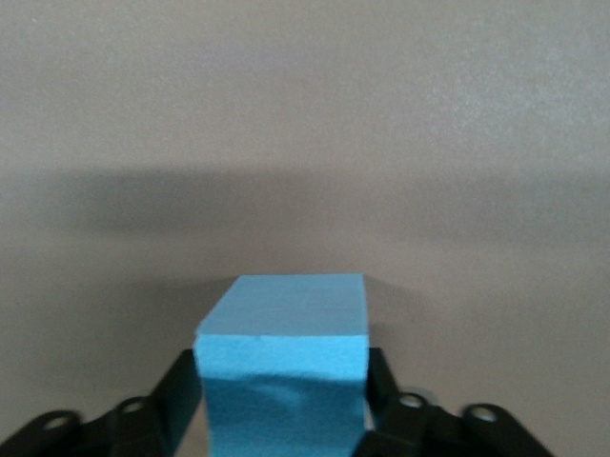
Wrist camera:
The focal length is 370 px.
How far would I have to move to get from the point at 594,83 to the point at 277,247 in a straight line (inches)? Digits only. 5.9
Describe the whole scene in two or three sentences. A light blue block sits between the two black fingers of a gripper at the bottom of the view. Behind it is a plain grey-beige surface with soft, blurry shadows across it. Nothing else is on the surface.
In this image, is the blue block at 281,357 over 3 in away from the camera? Yes
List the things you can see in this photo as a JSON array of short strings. ["block", "gripper fingers", "plain surface"]
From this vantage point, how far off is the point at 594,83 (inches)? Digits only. 5.8
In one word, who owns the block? Unknown
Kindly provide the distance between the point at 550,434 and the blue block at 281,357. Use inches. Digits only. 6.1
